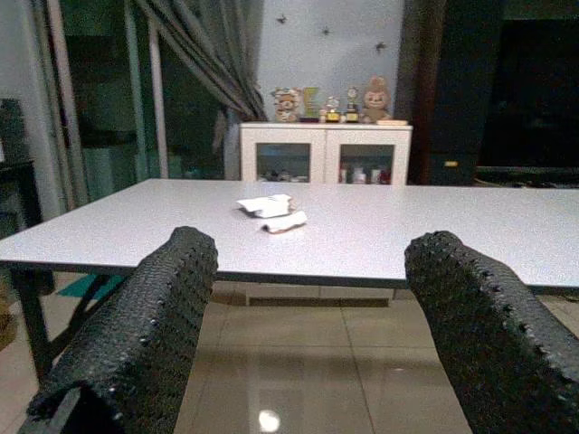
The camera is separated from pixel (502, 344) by 6.4 cm.
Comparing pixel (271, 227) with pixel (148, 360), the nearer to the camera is pixel (148, 360).
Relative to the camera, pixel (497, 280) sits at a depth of 7.2 cm.
